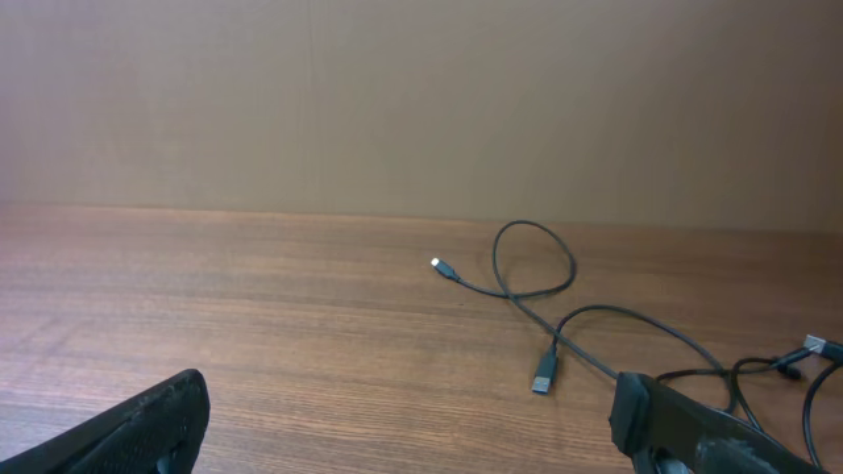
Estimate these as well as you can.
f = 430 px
<question>fingertips to the small plug at (545, 373), forward component along the approach axis only?
A) 0.12 meters
B) 0.19 meters</question>
<answer>B</answer>
<question>What's the horizontal offset of the small plug at (545, 373) from the tool tip in this view?
A) right by 0.10 meters
B) left by 0.10 meters</question>
<answer>A</answer>
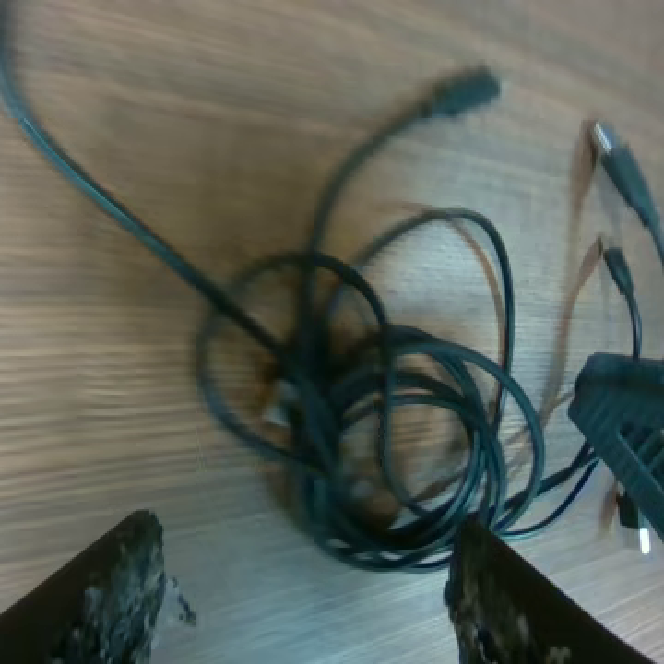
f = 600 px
<question>fingertips to the small plug at (467, 91), forward component along the approach axis only?
A) 0.07 meters
B) 0.10 meters
C) 0.15 meters
D) 0.04 meters</question>
<answer>C</answer>
<question>What's the horizontal offset of the small plug at (467, 91) from the tool tip in this view?
A) right by 0.05 meters
B) left by 0.05 meters</question>
<answer>A</answer>
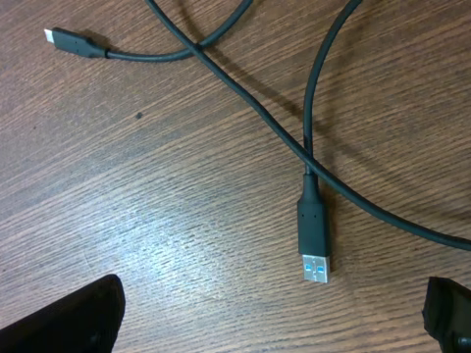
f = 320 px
<question>fingertips to the USB plug at (314, 239), forward component along the approach axis only?
A) 0.07 meters
B) 0.05 meters</question>
<answer>B</answer>
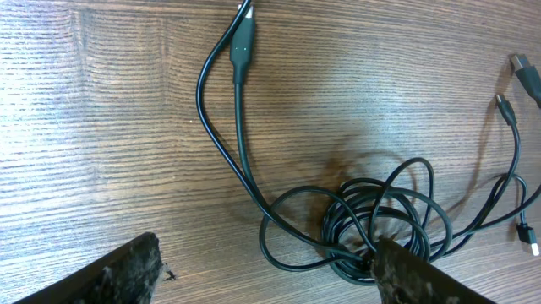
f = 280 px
<question>fingertips to the small plug at (527, 73), forward component along the approach axis only?
A) 0.17 meters
B) 0.27 meters</question>
<answer>A</answer>
